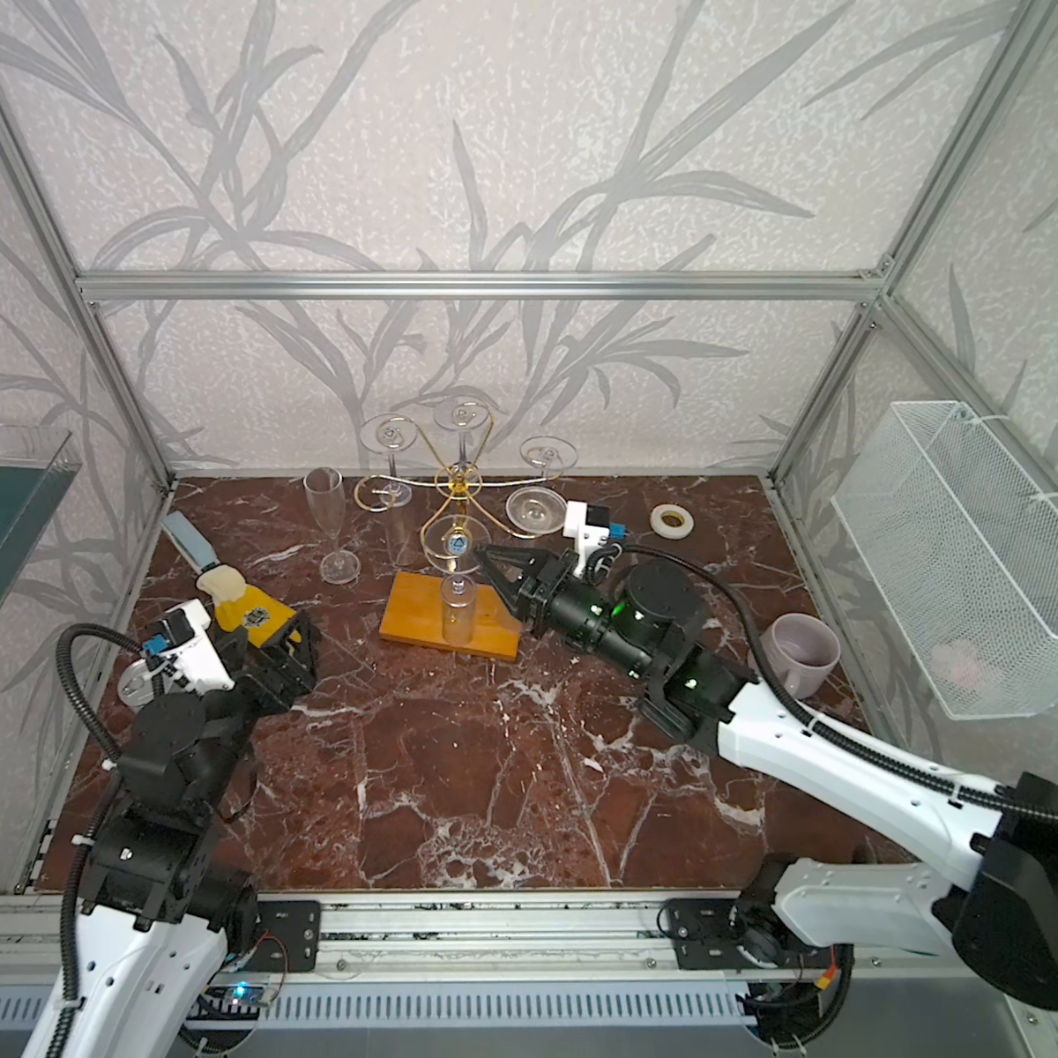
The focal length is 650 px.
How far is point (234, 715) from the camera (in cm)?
61.0
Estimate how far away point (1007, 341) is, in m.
0.792
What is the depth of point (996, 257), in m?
0.807
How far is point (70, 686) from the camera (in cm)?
48.3
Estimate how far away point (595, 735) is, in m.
0.912
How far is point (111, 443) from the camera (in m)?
1.115
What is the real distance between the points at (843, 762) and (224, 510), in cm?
101.8
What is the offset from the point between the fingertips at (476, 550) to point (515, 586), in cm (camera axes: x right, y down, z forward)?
3.6, 3.4, -4.8
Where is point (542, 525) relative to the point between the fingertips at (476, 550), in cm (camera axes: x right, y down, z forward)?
7.5, -2.6, 3.7
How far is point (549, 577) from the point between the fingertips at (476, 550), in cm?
10.1
